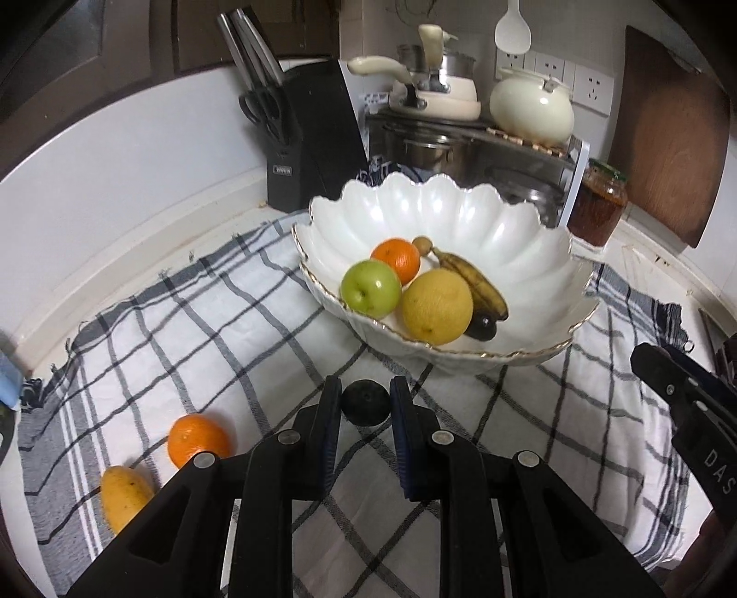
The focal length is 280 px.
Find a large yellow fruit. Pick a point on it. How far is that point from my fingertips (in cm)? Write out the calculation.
Where the fingertips would meet: pixel (364, 386), depth ≈ 13.1 cm
Large yellow fruit: pixel (438, 301), depth ≈ 19.2 cm
Ahead = object depth − fingertip depth = 19.2 − 13.1 = 6.1 cm
Right of the fingertips ≈ 5.1 cm
Down from the fingertips ≈ -4.2 cm
Total distance = √(ahead² + right² + down²) = √(6.1² + 5.1² + (-4.2)²) = 9.0 cm
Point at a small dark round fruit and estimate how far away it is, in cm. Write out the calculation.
Pixel: (364, 399)
Edge pixels: (365, 379), (365, 426)
Apparent span = 426 − 379 = 47 px
Actual span ≈ 2.1 cm
Distance from the camera = focal length × actual span ÷ apparent span = 280 × 2.1 ÷ 47 = 12.5 cm
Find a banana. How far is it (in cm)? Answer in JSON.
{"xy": [487, 300], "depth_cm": 22.5}
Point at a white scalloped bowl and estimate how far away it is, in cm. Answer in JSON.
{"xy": [528, 260], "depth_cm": 28.4}
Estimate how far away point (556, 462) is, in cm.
15.3
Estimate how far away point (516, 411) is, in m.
0.187
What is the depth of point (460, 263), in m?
0.251
